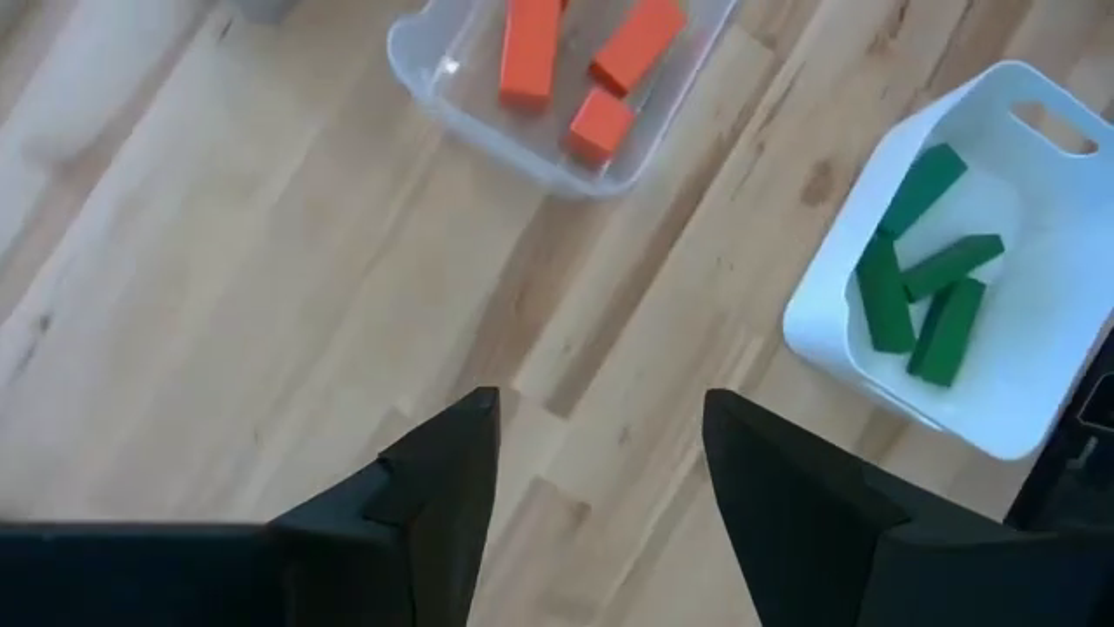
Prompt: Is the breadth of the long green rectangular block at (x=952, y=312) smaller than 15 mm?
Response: no

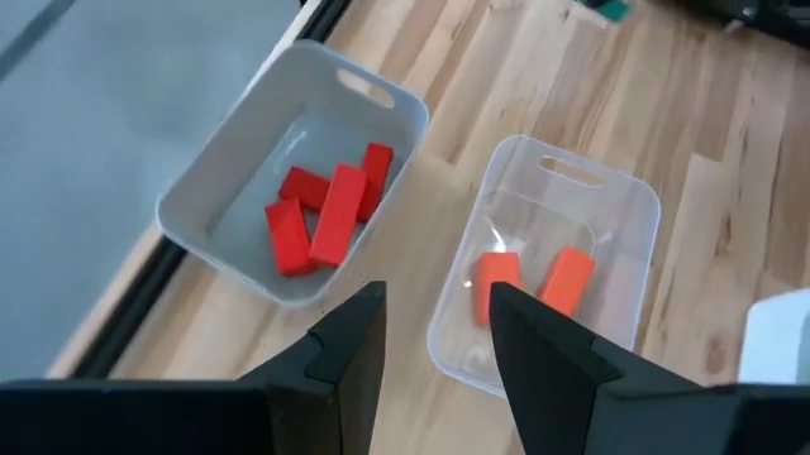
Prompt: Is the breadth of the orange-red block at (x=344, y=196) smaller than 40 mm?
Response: yes

